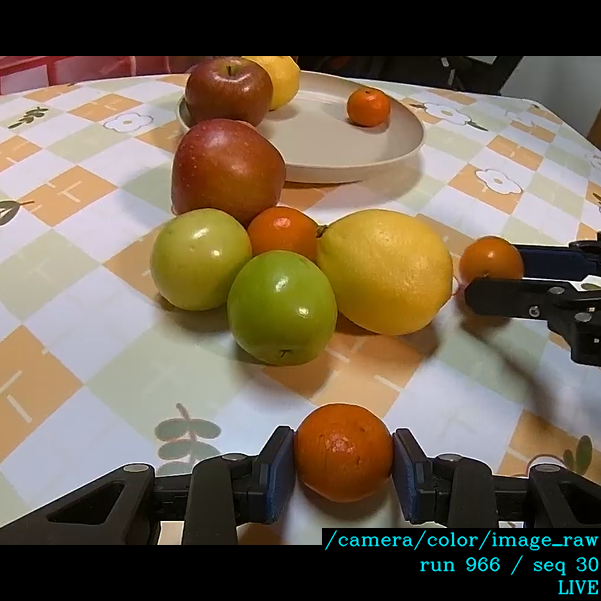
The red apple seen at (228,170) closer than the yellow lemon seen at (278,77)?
Yes
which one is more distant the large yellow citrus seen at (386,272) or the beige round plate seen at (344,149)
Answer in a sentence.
Of the pair the large yellow citrus seen at (386,272) and the beige round plate seen at (344,149), the one farther out is the beige round plate.
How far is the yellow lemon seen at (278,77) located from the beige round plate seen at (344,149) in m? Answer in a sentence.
The estimated distance from the beige round plate seen at (344,149) to the yellow lemon seen at (278,77) is 0.084 m.
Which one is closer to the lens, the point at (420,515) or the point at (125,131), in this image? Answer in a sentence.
Between the point at (420,515) and the point at (125,131), the one more in the foreground is the point at (420,515).
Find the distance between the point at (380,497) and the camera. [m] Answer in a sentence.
From where the picture was taken, the point at (380,497) is about 0.159 m away.
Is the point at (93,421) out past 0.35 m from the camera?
No
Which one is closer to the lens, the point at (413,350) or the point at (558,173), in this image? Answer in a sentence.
Of the point at (413,350) and the point at (558,173), the camera is closer to the point at (413,350).
